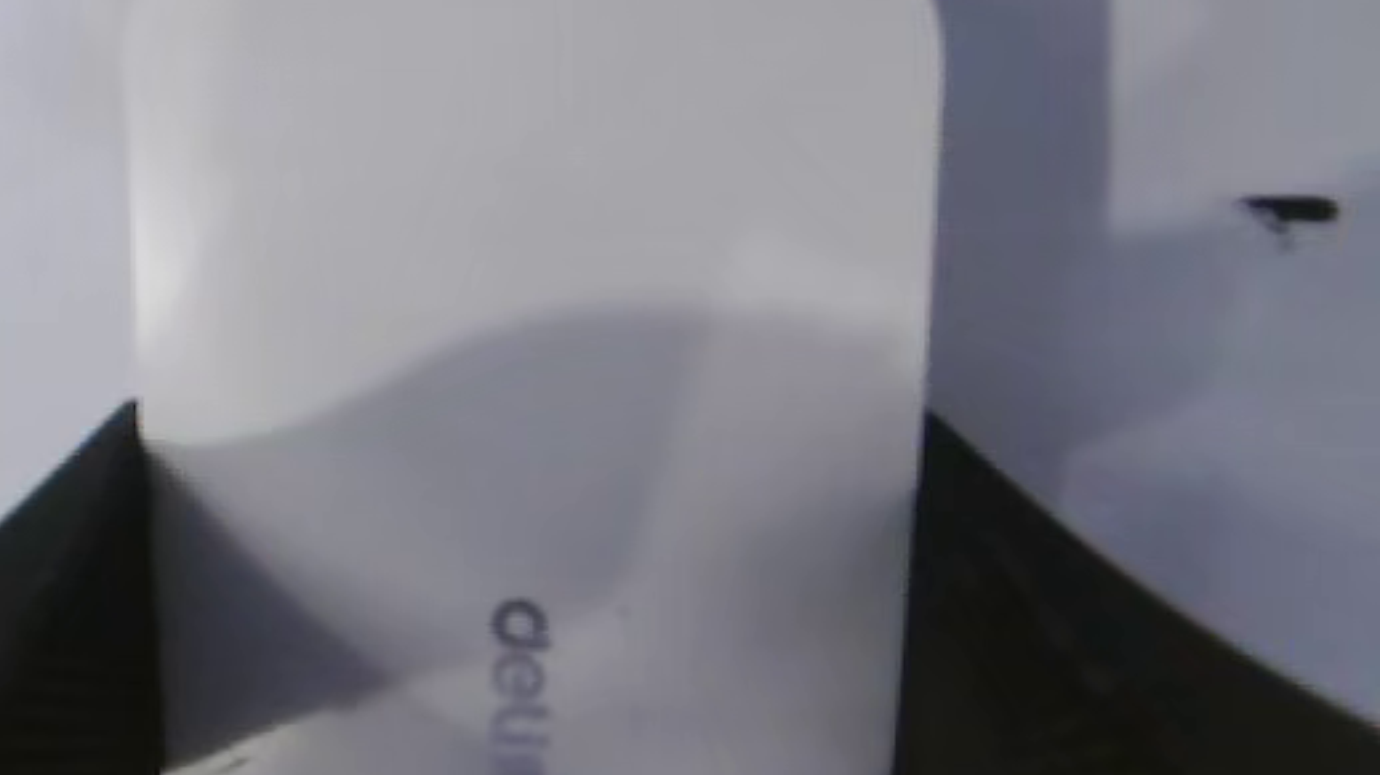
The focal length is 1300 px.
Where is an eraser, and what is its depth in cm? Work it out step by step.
Position in the image: (528, 334)
Edge pixels: (139, 378), (925, 378)
Size in pixels = 925 - 139 = 786 px
True size ≈ 6.1 cm
Depth = focal length * true size / size in pixels = 1300 * 6.1 / 786 = 10.1 cm
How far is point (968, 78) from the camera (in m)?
0.130
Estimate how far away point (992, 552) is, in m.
0.089
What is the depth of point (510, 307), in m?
0.100
